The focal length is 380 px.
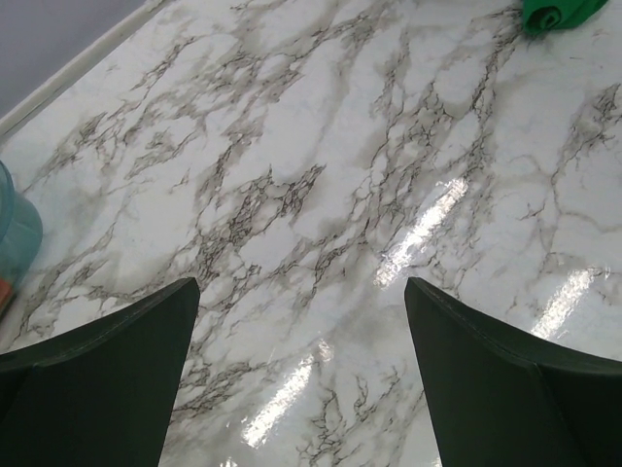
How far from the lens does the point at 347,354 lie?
33.1 centimetres

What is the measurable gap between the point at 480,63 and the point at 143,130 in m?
0.39

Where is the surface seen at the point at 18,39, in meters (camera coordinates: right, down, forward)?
(-0.345, -0.232, 0.441)

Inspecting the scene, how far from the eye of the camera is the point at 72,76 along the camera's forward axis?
48.4 centimetres

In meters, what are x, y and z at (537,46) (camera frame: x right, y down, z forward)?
(0.243, -0.208, 0.407)

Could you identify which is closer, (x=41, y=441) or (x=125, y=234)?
(x=41, y=441)

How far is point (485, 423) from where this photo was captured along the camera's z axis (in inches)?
3.14

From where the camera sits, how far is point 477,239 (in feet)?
1.14

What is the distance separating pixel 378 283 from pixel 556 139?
0.23 metres

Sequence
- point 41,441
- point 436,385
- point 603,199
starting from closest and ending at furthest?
point 41,441 → point 436,385 → point 603,199

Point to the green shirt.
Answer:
(559, 15)

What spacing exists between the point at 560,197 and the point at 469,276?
116 mm

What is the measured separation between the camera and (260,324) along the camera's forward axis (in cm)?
34.9

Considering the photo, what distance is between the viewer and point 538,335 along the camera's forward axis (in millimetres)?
317

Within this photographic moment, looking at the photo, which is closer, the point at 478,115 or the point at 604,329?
the point at 604,329

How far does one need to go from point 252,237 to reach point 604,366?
329mm

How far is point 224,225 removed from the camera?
15.17 inches

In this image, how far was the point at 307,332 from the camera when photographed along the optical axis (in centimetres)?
34.1
